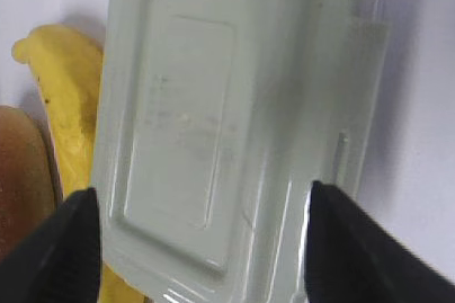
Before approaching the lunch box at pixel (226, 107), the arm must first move 0.4 inches right and 0.0 inches up.
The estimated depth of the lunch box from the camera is 6.9 inches.
